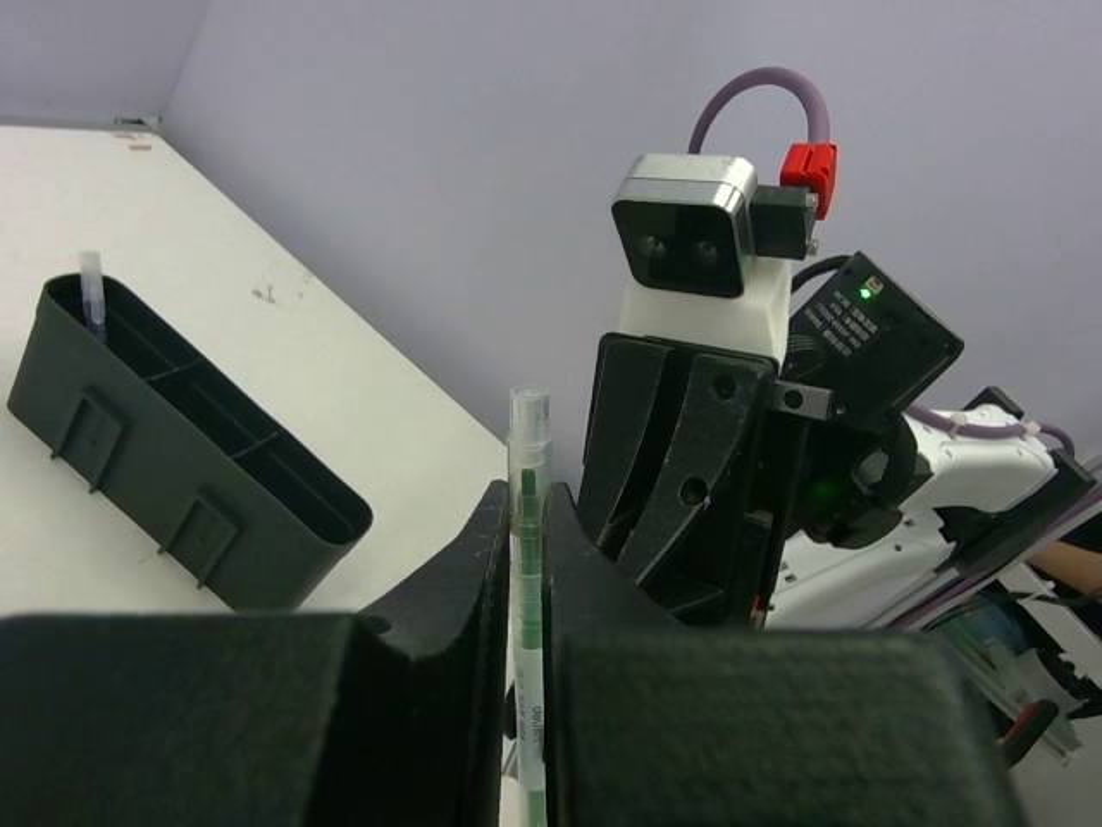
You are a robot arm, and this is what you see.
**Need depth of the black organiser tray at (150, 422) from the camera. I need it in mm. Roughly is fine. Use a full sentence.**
From the viewpoint of this photo, the black organiser tray at (150, 422) is 395 mm away.

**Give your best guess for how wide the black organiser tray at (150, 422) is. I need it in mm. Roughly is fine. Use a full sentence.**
Edge to edge, the black organiser tray at (150, 422) spans 107 mm.

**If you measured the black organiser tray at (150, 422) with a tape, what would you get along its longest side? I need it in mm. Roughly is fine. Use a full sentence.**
Based on the photo, the length of the black organiser tray at (150, 422) is estimated at 228 mm.

